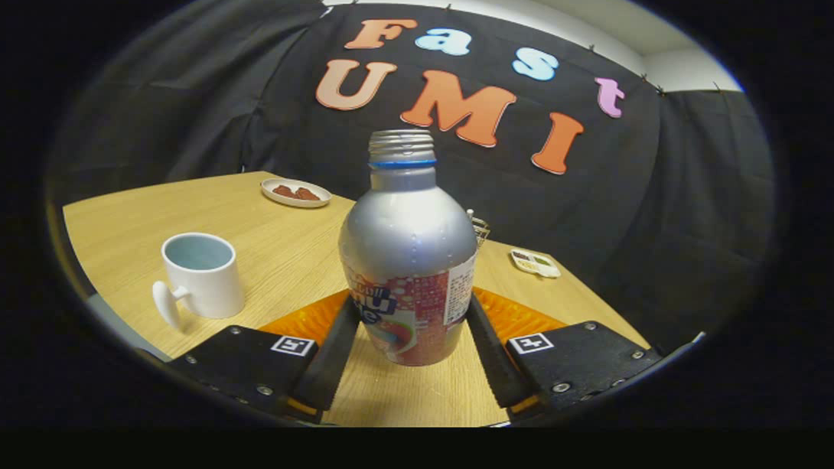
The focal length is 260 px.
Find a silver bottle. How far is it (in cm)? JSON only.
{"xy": [406, 232], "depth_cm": 9.2}
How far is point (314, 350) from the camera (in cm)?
6.5
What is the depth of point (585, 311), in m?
0.368
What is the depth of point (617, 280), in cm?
80.4
